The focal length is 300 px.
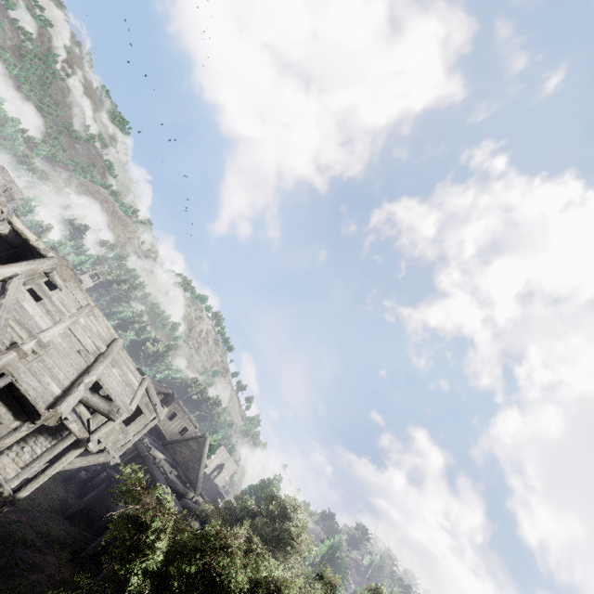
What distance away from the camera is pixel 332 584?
950 centimetres

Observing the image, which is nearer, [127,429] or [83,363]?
[83,363]

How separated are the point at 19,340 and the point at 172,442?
20.1m

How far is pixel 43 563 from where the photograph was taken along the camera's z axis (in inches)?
543

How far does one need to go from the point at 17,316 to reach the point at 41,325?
3.20ft

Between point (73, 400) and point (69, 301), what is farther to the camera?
point (69, 301)

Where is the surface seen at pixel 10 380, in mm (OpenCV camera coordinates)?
(-8225, 2386, 8531)

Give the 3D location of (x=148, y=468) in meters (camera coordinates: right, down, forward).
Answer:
(-10.10, 11.68, 20.27)

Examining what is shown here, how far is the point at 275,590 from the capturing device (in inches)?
282

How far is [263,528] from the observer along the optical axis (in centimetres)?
1478

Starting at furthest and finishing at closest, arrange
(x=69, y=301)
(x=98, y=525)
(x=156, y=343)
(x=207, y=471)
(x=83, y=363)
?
(x=156, y=343) → (x=207, y=471) → (x=98, y=525) → (x=69, y=301) → (x=83, y=363)

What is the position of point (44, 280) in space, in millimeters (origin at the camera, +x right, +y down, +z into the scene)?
(-14277, -917, 16766)

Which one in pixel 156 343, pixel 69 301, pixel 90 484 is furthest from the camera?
pixel 156 343

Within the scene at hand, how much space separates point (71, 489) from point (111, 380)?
17.0 meters

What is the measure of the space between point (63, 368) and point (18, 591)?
9.80 meters

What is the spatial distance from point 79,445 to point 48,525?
868 centimetres

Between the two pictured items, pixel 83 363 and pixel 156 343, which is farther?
pixel 156 343

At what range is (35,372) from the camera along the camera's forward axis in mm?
9461

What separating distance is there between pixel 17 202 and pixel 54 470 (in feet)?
267

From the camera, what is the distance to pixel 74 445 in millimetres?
12039

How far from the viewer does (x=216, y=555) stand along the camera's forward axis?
6879 millimetres

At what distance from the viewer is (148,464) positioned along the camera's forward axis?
2062cm

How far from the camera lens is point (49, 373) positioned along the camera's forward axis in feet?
32.7
